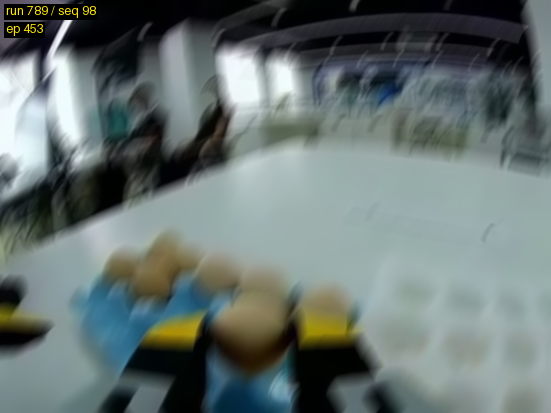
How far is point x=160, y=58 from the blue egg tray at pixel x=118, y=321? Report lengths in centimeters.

Roughly 557.9 cm

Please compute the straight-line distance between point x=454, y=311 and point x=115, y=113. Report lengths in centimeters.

Roughly 186.4 cm

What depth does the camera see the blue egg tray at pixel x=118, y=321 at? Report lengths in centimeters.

Roughly 18.2 cm

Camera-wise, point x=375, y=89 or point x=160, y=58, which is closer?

Point x=160, y=58

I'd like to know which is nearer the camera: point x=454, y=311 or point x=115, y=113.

Point x=454, y=311

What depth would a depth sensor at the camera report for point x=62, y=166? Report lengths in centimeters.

Roughly 49.5 cm

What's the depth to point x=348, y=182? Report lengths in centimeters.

Roughly 55.5 cm

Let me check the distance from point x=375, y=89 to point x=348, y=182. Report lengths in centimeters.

Roughly 550.9 cm

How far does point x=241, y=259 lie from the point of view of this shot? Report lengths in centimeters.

Roughly 31.5 cm

